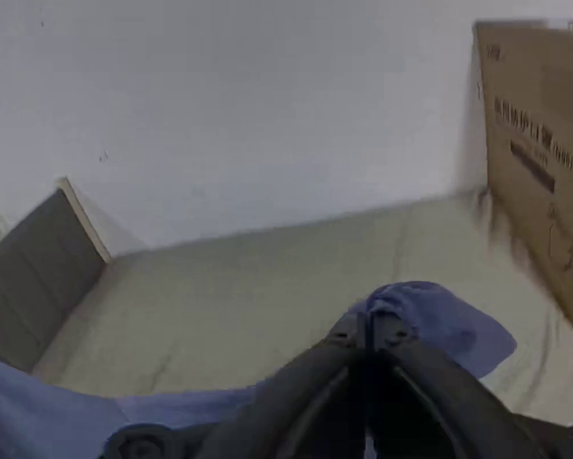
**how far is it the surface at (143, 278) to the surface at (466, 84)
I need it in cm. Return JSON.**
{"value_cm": 119.3}

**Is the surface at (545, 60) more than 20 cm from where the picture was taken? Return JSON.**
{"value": true}

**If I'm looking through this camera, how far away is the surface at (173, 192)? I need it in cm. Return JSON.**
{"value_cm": 109.6}

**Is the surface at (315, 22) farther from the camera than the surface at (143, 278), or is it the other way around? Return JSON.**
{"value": "surface at (143, 278)"}

